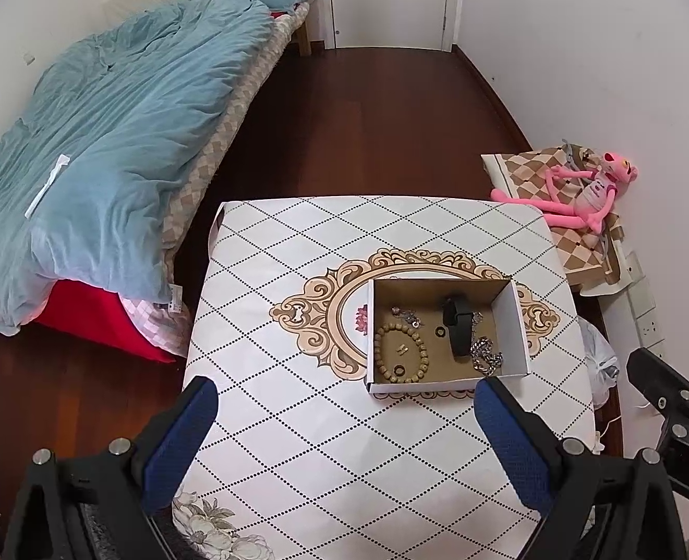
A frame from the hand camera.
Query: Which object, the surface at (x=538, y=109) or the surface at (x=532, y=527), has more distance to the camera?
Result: the surface at (x=538, y=109)
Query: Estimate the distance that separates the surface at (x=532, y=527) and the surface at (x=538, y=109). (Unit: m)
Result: 1.411 m
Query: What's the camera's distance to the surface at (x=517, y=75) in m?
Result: 1.127 m
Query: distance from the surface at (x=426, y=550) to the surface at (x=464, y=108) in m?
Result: 1.805 m
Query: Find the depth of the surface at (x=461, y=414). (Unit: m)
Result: 0.351 m
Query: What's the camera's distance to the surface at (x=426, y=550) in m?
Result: 0.267 m
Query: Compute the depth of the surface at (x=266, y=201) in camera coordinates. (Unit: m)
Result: 0.537 m
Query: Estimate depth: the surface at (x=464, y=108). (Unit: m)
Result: 1.458 m
